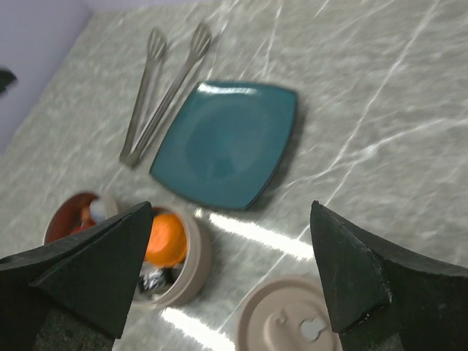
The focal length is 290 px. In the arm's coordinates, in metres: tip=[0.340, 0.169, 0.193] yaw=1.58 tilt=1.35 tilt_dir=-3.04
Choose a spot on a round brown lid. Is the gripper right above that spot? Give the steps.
Round brown lid: at (285, 314)
Going straight down, the gripper lands at: (303, 263)
Gap right in the image ≈ -0.018 m
Gap up in the image ≈ -0.049 m
Image right, in the arm's axes = (cos(yaw), sin(yaw)) = (cos(1.58), sin(1.58)) = (-0.009, 1.000)
Image up, in the arm's axes = (-sin(yaw), cos(yaw)) = (-1.000, -0.009)
Move = gap right × image right + gap up × image up = -0.018 × (-0.009, 1.000) + (-0.049) × (-1.000, -0.009) = (0.049, -0.018) m
New position = tip + move = (0.340, 0.169) + (0.049, -0.018) = (0.389, 0.151) m
Length of the move = √(0.049² + (-0.018)²) = 0.052 m
Lined up (within 0.02 m)? 0.052 ≥ 0.02, so no
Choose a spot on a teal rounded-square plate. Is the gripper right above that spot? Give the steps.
Teal rounded-square plate: at (220, 153)
Going straight down, the gripper lands at: (303, 263)
Gap right in the image ≈ -0.096 m
Gap up in the image ≈ 0.146 m
Image right, in the arm's axes = (cos(yaw), sin(yaw)) = (cos(1.58), sin(1.58)) = (-0.009, 1.000)
Image up, in the arm's axes = (-sin(yaw), cos(yaw)) = (-1.000, -0.009)
Move = gap right × image right + gap up × image up = -0.096 × (-0.009, 1.000) + 0.146 × (-1.000, -0.009) = (-0.145, -0.097) m
New position = tip + move = (0.340, 0.169) + (-0.145, -0.097) = (0.195, 0.072) m
Length of the move = √((-0.145)² + (-0.097)²) = 0.174 m
Lined up (within 0.02 m)? 0.174 ≥ 0.02, so no
